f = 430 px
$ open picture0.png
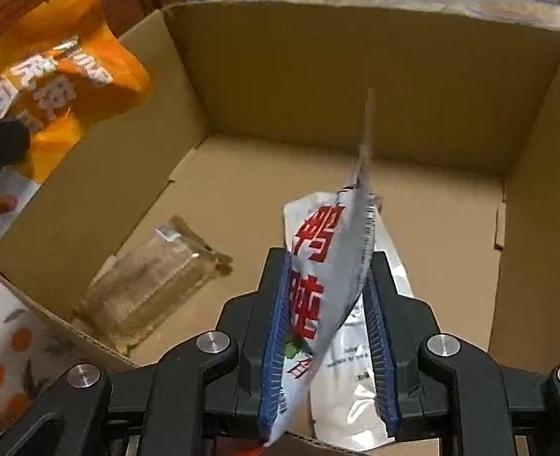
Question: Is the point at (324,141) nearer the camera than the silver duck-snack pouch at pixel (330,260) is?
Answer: nope

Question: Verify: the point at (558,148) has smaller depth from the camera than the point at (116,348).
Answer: yep

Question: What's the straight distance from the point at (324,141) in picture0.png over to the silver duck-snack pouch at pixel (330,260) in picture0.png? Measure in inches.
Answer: about 9.6 inches

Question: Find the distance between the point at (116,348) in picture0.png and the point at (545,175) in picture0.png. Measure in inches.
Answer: about 10.6 inches

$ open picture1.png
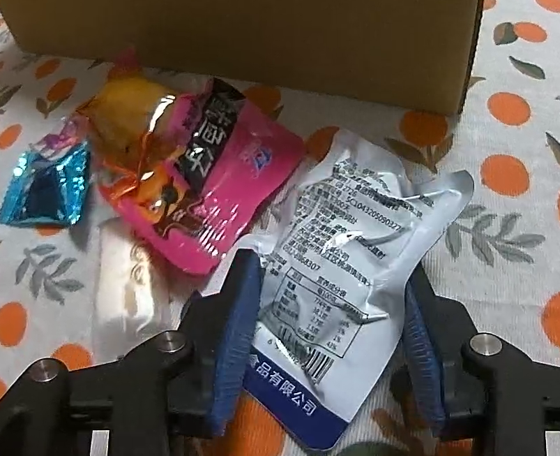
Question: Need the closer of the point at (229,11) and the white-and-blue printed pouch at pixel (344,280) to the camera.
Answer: the white-and-blue printed pouch at pixel (344,280)

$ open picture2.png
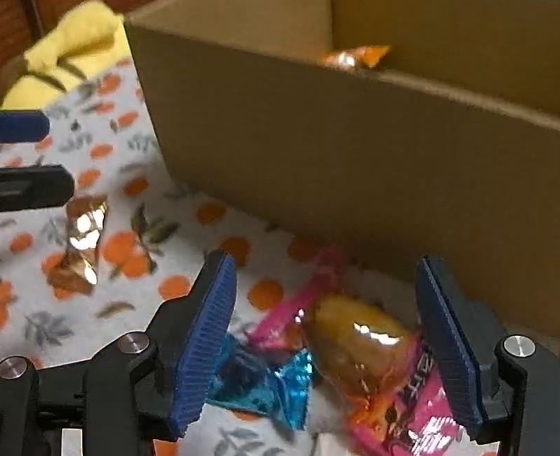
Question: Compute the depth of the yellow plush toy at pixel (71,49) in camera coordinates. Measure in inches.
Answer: about 24.0 inches

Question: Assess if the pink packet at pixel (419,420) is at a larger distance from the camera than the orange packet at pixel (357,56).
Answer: nope

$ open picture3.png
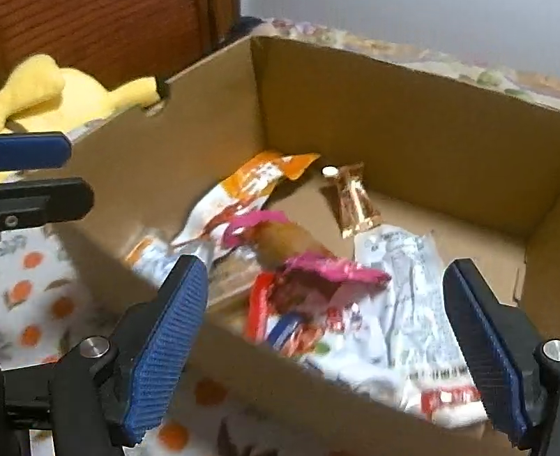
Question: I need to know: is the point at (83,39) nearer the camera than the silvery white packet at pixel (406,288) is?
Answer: nope

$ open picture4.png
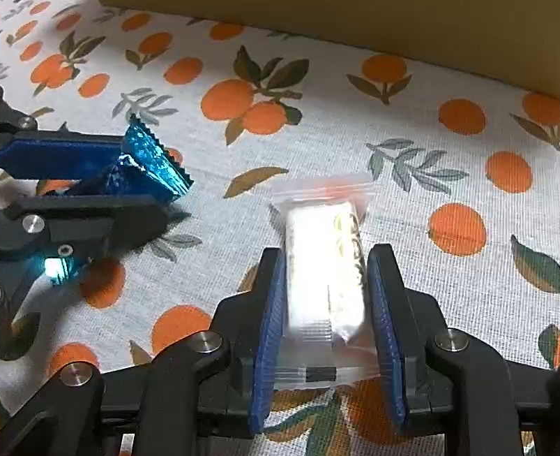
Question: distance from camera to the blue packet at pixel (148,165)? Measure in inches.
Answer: about 5.5 inches

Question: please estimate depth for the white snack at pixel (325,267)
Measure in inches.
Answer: about 4.6 inches

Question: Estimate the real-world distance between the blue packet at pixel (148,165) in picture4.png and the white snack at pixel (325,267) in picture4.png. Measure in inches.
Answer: about 2.7 inches

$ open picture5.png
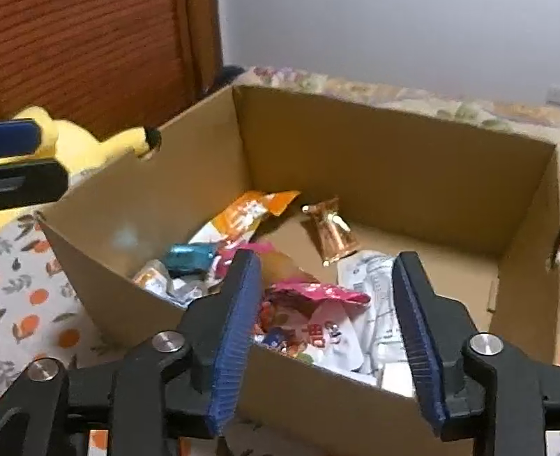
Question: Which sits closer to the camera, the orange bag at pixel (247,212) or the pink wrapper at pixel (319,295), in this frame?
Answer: the pink wrapper

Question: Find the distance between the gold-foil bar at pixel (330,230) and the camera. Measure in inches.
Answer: about 15.1 inches

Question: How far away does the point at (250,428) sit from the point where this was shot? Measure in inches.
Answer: about 10.3 inches

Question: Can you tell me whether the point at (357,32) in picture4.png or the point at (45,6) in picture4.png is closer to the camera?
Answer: the point at (357,32) in picture4.png

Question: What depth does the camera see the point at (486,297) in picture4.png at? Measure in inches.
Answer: about 4.6 inches

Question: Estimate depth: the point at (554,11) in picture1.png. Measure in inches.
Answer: about 7.6 inches

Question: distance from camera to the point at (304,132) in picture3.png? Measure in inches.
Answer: about 15.0 inches

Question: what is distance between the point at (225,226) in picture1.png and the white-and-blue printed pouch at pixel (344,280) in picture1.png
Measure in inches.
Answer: about 2.0 inches

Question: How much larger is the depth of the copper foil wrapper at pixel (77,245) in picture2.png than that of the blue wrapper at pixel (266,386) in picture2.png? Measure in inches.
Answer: about 2.8 inches

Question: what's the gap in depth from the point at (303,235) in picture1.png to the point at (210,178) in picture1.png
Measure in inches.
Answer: about 1.4 inches

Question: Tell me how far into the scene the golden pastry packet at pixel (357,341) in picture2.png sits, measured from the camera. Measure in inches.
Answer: about 6.7 inches

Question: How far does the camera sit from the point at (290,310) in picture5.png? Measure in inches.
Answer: about 12.1 inches

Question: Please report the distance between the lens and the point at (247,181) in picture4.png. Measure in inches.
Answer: about 6.1 inches

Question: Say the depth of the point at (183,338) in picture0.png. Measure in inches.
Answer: about 10.0 inches

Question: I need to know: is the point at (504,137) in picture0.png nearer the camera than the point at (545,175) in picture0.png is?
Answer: nope

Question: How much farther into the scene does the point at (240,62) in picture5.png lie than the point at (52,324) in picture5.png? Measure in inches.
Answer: about 77.7 inches

